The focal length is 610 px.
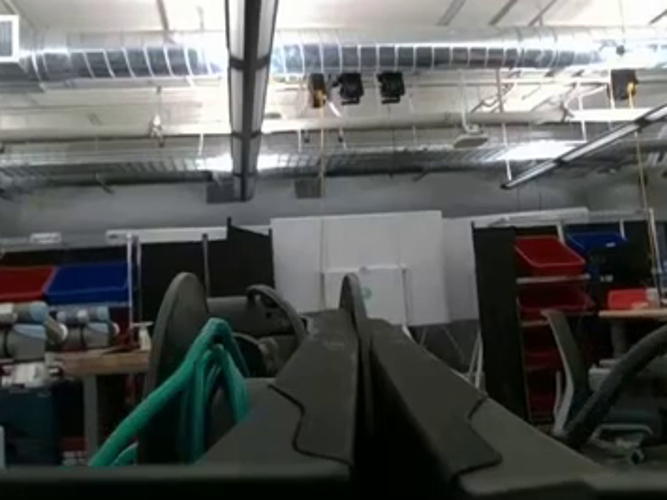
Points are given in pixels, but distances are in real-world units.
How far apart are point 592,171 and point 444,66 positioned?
230.7 cm

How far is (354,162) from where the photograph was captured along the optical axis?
527.9 cm

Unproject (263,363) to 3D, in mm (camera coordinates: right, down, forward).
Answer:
(-39, 63, 335)

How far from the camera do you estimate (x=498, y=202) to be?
550.3 centimetres

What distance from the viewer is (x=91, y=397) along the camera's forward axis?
2310mm

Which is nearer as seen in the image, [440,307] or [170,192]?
[440,307]

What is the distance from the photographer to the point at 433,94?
4816 millimetres

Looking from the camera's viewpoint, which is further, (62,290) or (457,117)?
(457,117)

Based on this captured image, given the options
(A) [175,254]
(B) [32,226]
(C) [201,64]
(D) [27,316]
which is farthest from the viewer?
(B) [32,226]

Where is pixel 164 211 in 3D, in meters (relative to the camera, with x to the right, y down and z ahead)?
(-1.540, -0.350, 5.431)

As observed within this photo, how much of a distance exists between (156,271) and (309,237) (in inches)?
47.85

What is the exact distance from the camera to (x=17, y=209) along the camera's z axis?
17.417ft

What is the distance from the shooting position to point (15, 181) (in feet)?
17.08

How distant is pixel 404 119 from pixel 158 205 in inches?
91.37

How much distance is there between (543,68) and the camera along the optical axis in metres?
4.01

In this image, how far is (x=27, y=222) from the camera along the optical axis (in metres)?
5.29

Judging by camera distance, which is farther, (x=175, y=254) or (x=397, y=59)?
(x=175, y=254)

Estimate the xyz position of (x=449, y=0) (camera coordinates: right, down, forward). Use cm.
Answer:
(70.5, -151.7, 369.3)

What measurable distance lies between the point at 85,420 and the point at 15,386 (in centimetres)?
29.4

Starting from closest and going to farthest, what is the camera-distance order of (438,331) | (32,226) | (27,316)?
(27,316) → (438,331) → (32,226)

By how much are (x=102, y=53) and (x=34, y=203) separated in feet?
7.86

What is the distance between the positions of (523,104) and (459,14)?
135.3 centimetres

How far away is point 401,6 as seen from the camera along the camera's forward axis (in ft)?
12.16
